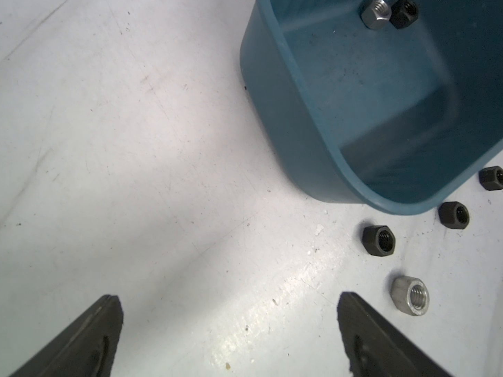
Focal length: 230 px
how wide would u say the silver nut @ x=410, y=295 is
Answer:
~1.2 inches
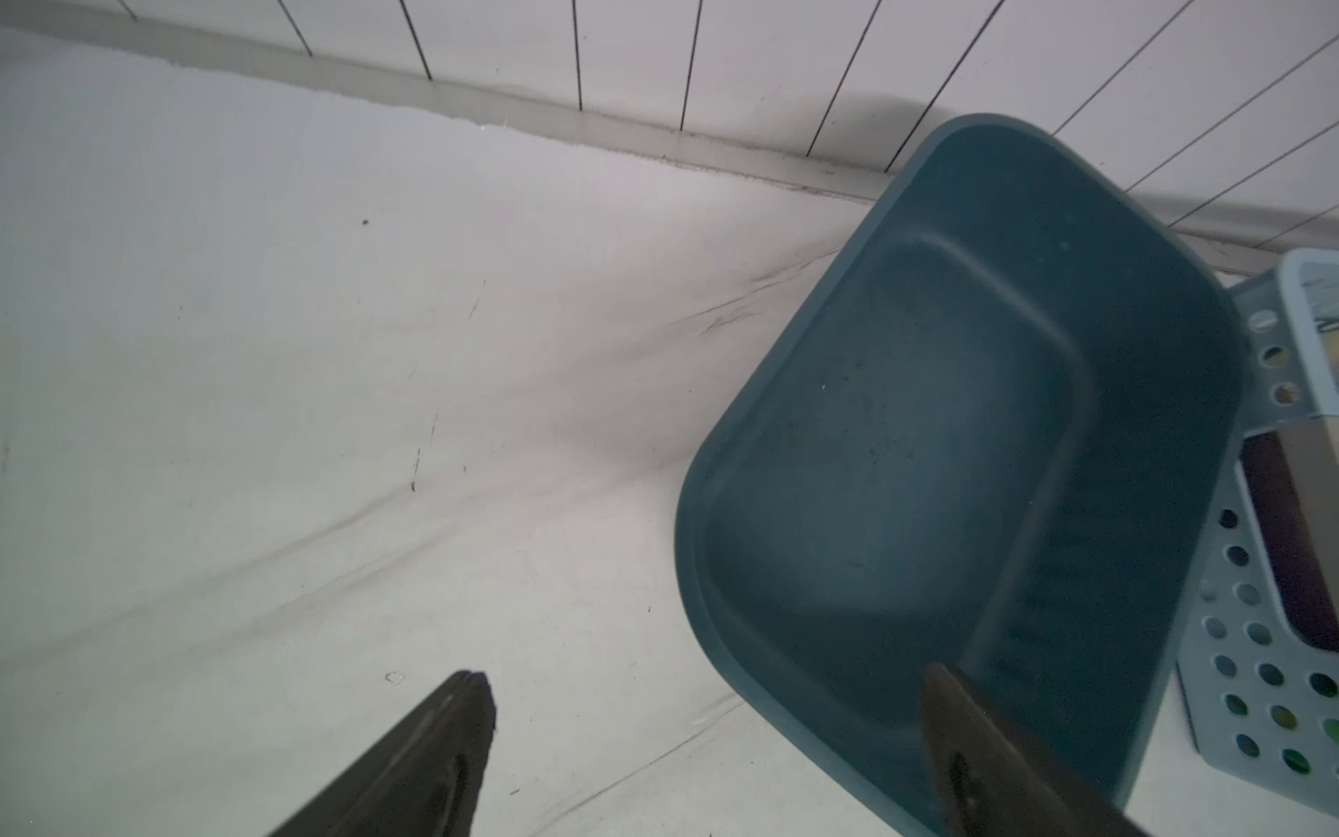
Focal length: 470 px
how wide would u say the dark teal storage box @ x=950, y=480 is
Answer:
~6.5 inches
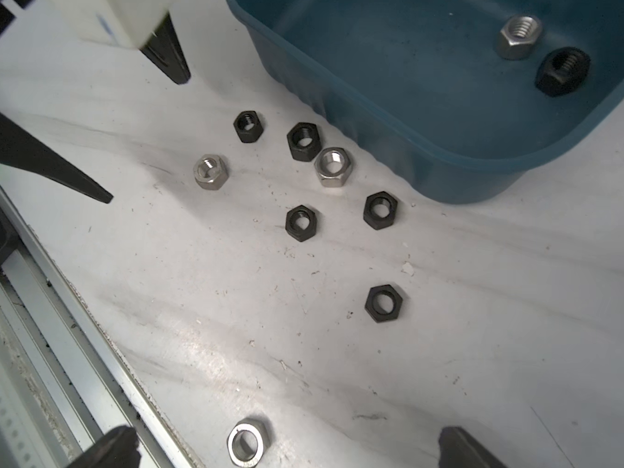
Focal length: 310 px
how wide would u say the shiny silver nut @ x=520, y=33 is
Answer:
~1.0 inches
